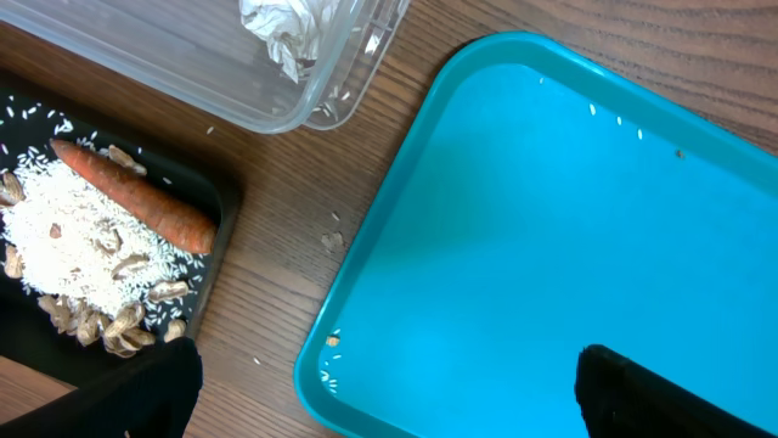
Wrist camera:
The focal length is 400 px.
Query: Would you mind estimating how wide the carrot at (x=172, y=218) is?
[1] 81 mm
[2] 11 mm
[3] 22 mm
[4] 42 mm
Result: [3] 22 mm
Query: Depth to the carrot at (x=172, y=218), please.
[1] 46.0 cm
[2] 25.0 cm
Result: [2] 25.0 cm
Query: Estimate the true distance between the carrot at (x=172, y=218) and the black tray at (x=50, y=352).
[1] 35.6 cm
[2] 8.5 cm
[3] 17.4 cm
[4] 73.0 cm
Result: [3] 17.4 cm
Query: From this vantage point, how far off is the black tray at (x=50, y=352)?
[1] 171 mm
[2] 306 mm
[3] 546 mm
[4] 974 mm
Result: [2] 306 mm
